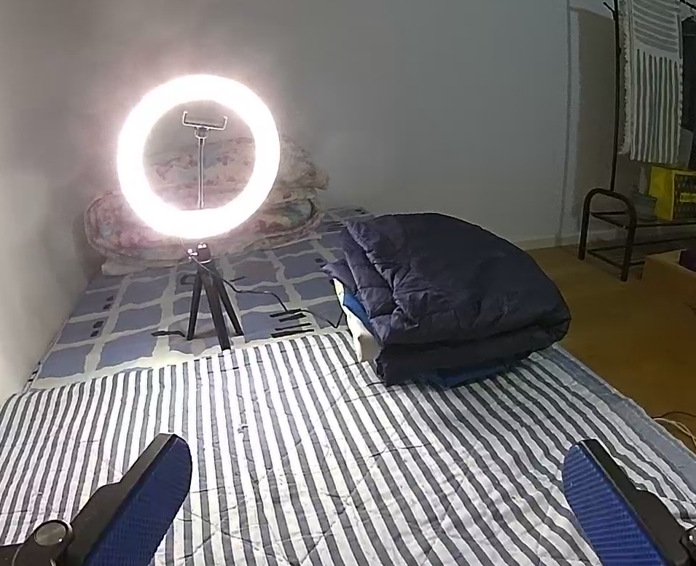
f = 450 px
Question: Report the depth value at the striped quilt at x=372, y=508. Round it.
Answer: approximately 0.41 meters

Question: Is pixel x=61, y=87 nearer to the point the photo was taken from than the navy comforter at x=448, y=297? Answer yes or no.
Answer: no

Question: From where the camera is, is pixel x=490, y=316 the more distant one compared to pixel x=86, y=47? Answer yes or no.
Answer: no

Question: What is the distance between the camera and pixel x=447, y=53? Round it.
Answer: approximately 1.72 meters

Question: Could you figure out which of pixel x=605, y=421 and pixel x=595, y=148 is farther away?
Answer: pixel x=595, y=148

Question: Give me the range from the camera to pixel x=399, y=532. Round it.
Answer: approximately 0.38 meters

